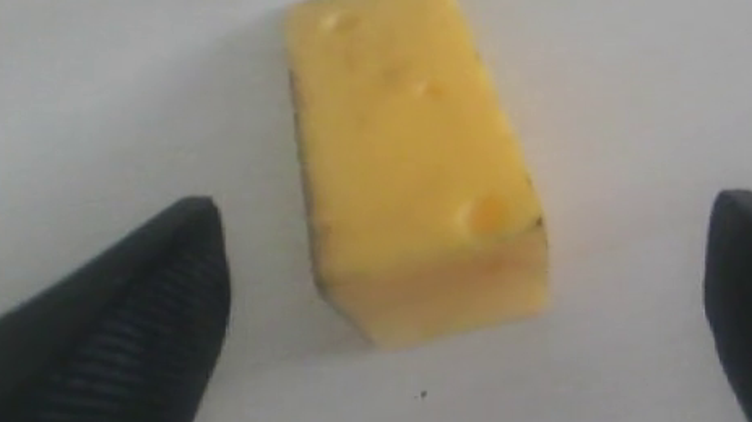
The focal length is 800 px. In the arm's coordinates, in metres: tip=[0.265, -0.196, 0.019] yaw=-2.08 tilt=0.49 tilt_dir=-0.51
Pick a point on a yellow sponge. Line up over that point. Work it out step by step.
Yellow sponge: pixel (416, 161)
Spot straight below the gripper: (479, 306)
Error right in the picture ≈ -0.009 m
Error up in the picture ≈ 0.022 m
Picture right, in the arm's axes = (cos(yaw), sin(yaw)) = (cos(-2.08), sin(-2.08)) = (-0.487, -0.873)
Picture up, in the arm's axes = (-sin(yaw), cos(yaw)) = (0.873, -0.487)
Move = error right × picture right + error up × picture up = -0.009 × (-0.487, -0.873) + 0.022 × (0.873, -0.487) = (0.024, -0.003) m
New position = tip + move = (0.265, -0.196) + (0.024, -0.003) = (0.289, -0.199) m
Distance to move = √(0.024² + (-0.003)²) = 0.024 m
Already lined up (within 0.02 m)? 0.024 ≥ 0.02, so no
